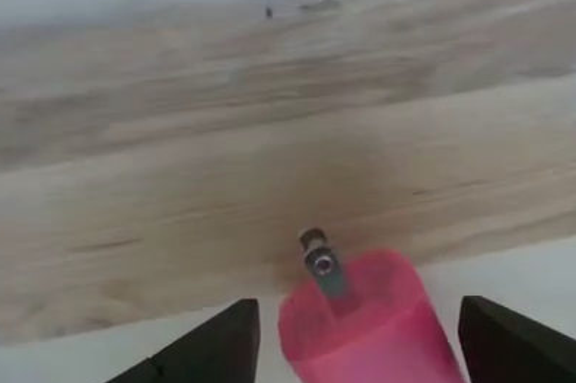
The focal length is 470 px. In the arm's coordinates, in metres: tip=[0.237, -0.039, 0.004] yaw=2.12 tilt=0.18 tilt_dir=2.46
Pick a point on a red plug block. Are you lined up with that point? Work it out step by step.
Red plug block: at (366, 348)
Where the gripper would land: (366, 318)
Offset right in the image ~ -0.004 m
Offset up in the image ~ 0.000 m
Image right, in the arm's axes = (cos(yaw), sin(yaw)) = (cos(2.12), sin(2.12)) = (-0.522, 0.853)
Image up, in the arm's axes = (-sin(yaw), cos(yaw)) = (-0.853, -0.522)
Move = offset right * image right + offset up * image up = -0.004 * (-0.522, 0.853) + 0.000 * (-0.853, -0.522) = (0.002, -0.003) m
Target = tip + move = (0.237, -0.039) + (0.002, -0.003) = (0.239, -0.042) m
Distance to move = sqrt(0.002**2 + (-0.003)**2) = 0.004 m
Lined up (within 0.02 m)? 0.004 < 0.02, so yes
